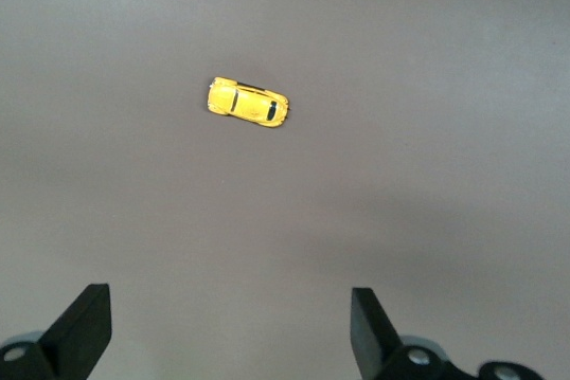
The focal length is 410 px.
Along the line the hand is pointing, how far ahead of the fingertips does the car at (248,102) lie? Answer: approximately 37.5 centimeters
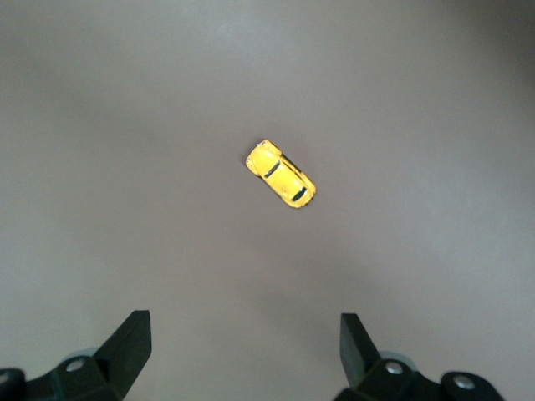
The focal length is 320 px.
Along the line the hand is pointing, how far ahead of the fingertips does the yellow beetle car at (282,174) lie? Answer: approximately 27.6 centimeters
